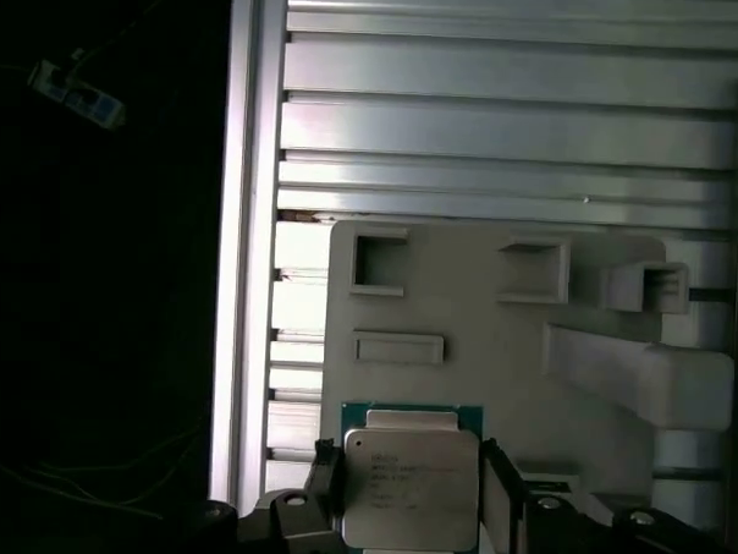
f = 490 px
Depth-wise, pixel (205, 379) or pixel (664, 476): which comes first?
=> Going with pixel (664, 476).
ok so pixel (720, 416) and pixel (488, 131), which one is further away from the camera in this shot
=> pixel (488, 131)
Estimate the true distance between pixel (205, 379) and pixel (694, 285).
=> Looks like 105.8cm.
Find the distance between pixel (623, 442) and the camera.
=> Looks like 30.9cm.
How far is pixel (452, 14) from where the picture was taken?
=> The depth is 32.5cm.
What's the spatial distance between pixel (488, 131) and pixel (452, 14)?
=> It comes to 8.2cm.
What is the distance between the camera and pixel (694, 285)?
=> 31.5cm, roughly.
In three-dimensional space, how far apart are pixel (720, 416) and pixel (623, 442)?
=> About 15.4cm apart.
